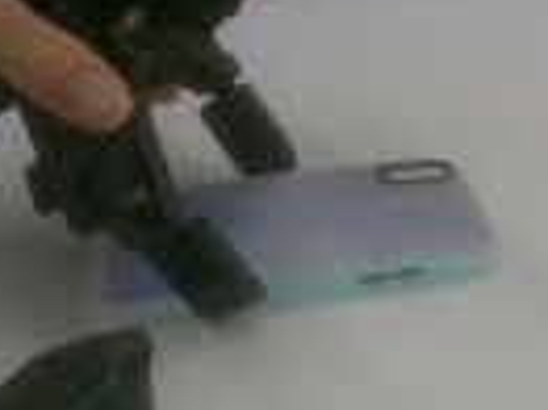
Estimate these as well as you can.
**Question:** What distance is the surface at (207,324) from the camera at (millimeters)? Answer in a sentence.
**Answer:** The depth of the surface at (207,324) is 322 mm.

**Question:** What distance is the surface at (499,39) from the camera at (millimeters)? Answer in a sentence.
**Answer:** The depth of the surface at (499,39) is 509 mm.

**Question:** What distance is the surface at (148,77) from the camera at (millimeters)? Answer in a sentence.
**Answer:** The depth of the surface at (148,77) is 321 mm.

